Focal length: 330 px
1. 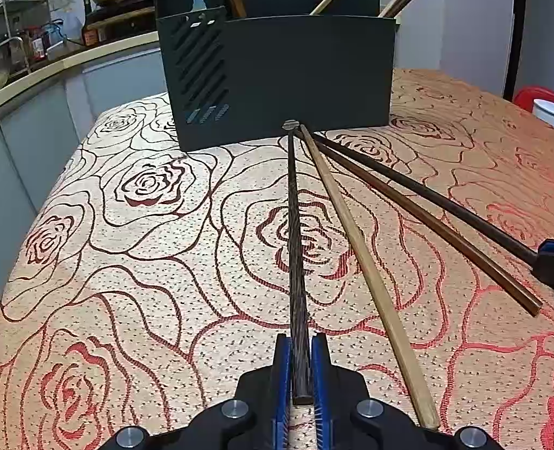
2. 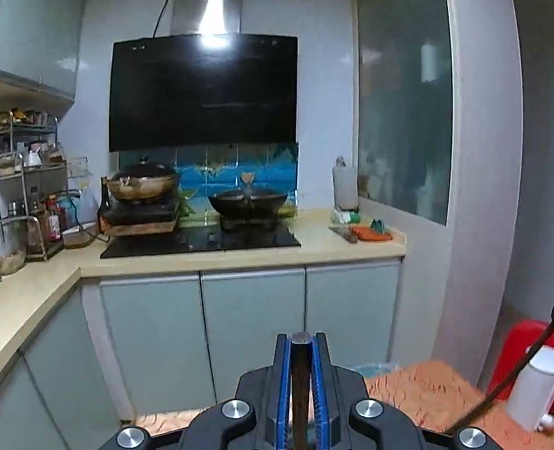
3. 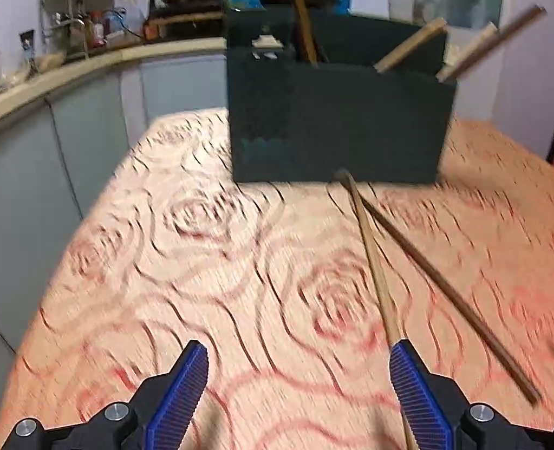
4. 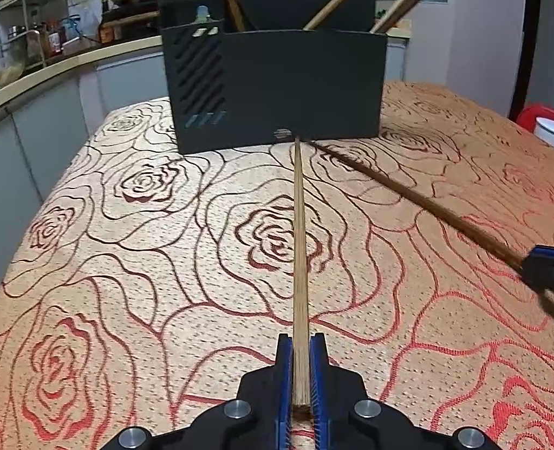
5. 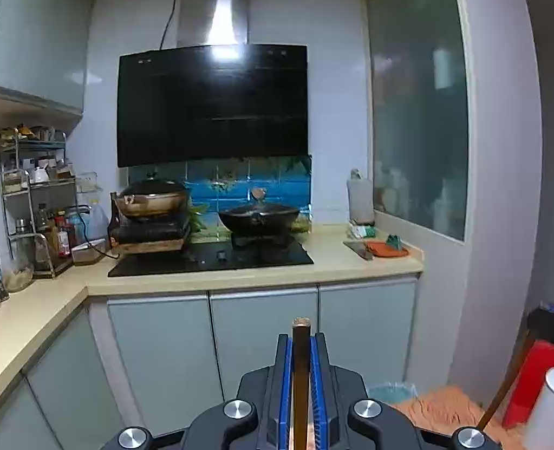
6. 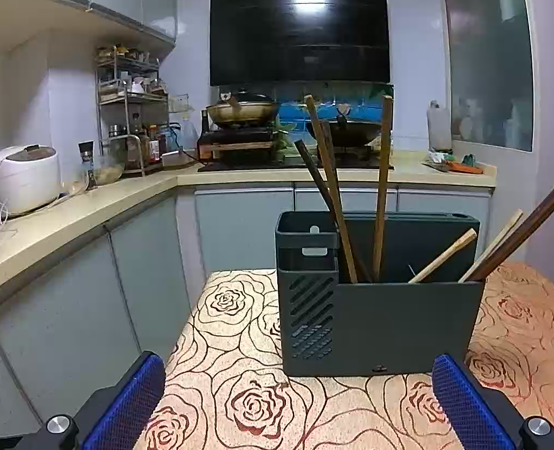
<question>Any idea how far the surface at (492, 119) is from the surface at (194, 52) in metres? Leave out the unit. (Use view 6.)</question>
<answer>1.466</answer>
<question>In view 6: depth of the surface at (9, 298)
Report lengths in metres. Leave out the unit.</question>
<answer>0.443</answer>
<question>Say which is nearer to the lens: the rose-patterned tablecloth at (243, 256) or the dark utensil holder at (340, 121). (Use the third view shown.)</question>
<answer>rose-patterned tablecloth</answer>
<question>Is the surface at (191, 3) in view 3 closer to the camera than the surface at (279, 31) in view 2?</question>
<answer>Yes</answer>
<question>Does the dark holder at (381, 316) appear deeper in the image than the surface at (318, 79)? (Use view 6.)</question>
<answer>No</answer>
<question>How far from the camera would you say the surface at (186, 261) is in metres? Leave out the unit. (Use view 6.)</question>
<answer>1.304</answer>
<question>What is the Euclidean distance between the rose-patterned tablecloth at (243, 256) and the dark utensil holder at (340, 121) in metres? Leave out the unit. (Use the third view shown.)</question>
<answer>0.149</answer>
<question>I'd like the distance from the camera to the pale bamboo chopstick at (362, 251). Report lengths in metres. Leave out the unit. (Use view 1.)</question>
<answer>0.170</answer>
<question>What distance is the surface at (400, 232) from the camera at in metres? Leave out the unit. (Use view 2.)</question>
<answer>1.250</answer>
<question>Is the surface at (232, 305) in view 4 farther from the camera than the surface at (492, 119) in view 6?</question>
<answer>No</answer>
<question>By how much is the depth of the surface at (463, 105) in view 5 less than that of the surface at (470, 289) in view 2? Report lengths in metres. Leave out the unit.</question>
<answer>0.143</answer>
